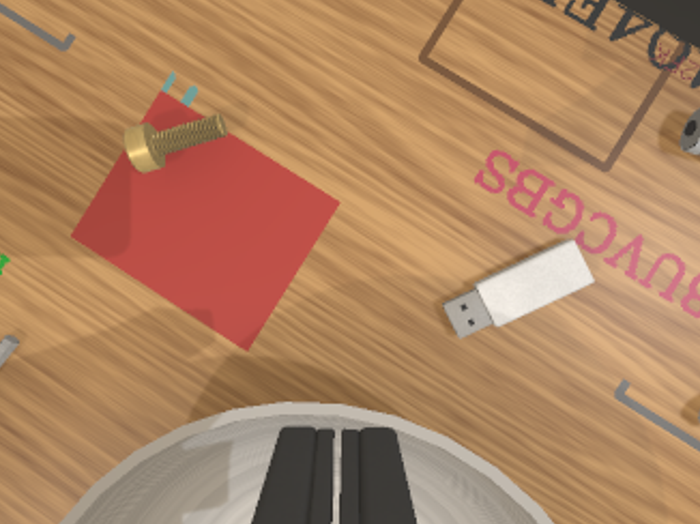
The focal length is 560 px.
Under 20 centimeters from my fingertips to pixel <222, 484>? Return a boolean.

True

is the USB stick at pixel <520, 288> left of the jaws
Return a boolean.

False

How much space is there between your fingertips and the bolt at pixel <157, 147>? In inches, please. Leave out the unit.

5.0

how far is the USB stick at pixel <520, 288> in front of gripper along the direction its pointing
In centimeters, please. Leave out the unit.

8.9

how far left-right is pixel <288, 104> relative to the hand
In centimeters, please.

left 1.9

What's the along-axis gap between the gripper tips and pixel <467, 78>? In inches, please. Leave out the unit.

4.7

